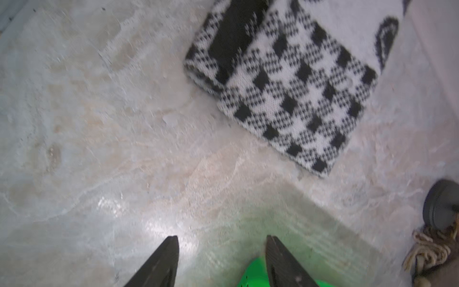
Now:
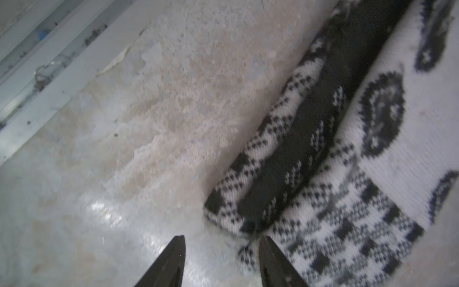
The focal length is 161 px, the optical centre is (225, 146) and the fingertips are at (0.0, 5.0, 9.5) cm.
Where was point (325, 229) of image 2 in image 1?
[286, 70]
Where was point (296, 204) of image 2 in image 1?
[254, 37]
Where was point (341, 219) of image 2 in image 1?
[298, 60]
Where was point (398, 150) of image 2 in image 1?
out of view
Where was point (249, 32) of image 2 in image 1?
out of view
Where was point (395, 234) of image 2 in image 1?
[351, 78]
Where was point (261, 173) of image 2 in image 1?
[223, 21]
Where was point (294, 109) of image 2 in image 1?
out of view
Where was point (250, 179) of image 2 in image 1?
[215, 28]
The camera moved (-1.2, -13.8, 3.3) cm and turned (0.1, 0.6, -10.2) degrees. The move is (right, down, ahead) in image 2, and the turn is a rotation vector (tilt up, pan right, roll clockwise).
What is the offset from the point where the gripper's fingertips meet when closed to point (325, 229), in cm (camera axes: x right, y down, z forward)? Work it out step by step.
Same point in image 1: (286, 70)
Lens distortion: small
With the camera's turn undone = (286, 70) rotated by (-0.1, -0.6, 10.2) degrees = (296, 82)
Shift in y = 82 - 229 = -147 px
Pixels from centre = 82 - 146 = -64 px
Depth = (focal length × move down - pixels from centre × move ahead) / shift = (161 × (-13.8) - (-64) × 3.3) / (-147) = (-2221.8 - (-211.2)) / (-147) = -2010.6 / (-147) = 13.7 cm
Right of the camera ≈ 8.6 cm
Down from the camera ≈ 6.6 cm
From the fingertips = (right, down, depth) - fingertips = (8.6, 6.6, 13.7) - (0.0, 5.0, 9.5) = (8.6, 1.6, 4.2) cm
Between the fingers? no
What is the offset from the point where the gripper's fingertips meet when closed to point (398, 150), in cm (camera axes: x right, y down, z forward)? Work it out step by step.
Same point in image 1: out of view, so can't triangulate
Estimated depth ≈ 14.7 cm
Right of the camera ≈ 15.9 cm
Down from the camera ≈ 0.2 cm
From the fingertips = (right, down, depth) - fingertips = (15.9, 0.2, 14.7) - (0.0, 5.0, 9.5) = (15.9, -4.8, 5.2) cm
Between the fingers? no
